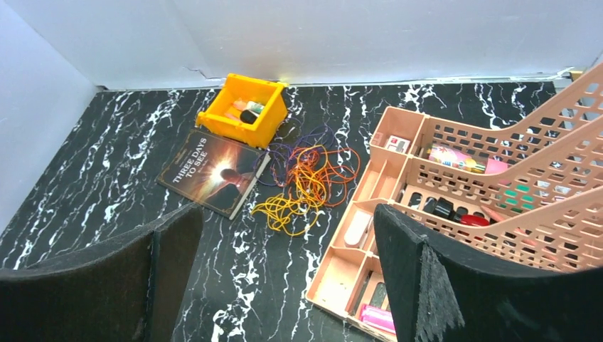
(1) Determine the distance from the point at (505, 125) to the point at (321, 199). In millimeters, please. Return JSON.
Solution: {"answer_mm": 353}
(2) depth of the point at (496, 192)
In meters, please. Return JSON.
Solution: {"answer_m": 0.431}
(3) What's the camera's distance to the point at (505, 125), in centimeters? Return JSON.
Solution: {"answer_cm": 54.5}
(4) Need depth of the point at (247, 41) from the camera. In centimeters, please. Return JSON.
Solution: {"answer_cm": 66.6}
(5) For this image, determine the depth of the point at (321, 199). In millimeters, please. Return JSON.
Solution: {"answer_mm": 549}
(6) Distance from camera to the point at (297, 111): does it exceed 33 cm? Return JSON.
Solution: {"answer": true}
